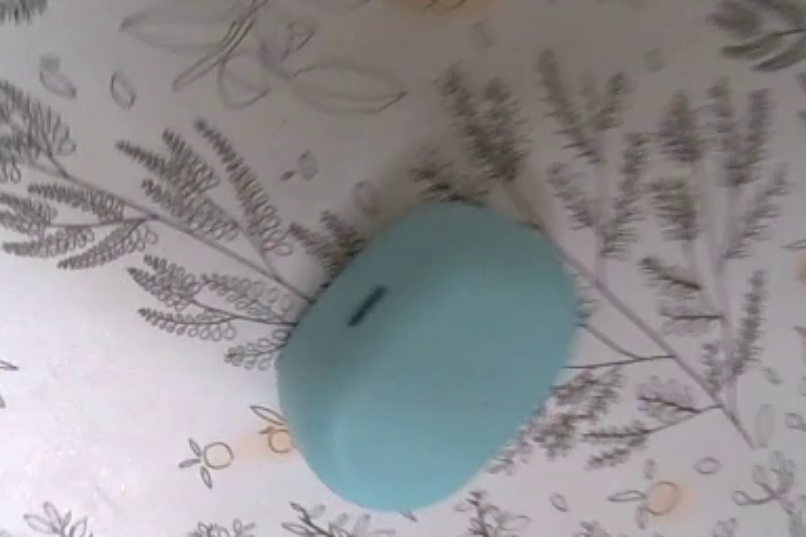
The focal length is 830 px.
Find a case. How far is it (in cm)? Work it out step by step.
Position in the image: (430, 350)
Opposite edges: (313, 468), (545, 236)
Size in pixels = sqrt((545 - 313)^2 + (468 - 236)^2) = 328 px
True size: about 5.9 cm
Depth = focal length * true size / size in pixels = 830 * 5.9 / 328 = 14.9 cm
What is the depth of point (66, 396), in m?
0.151
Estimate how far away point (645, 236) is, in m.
0.174
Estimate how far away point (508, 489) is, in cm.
18.4
